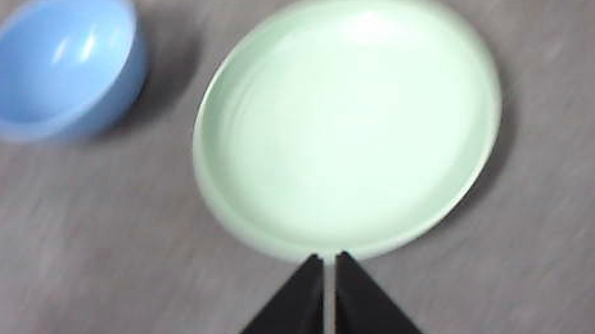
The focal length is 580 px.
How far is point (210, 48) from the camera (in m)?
0.467
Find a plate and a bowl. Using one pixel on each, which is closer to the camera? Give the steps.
Plate: at (350, 120), depth ≈ 39.6 cm
Bowl: at (61, 62), depth ≈ 47.8 cm
Depths: 39.6 < 47.8
Closer to the camera: plate
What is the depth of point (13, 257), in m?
0.418
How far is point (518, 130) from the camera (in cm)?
36.5
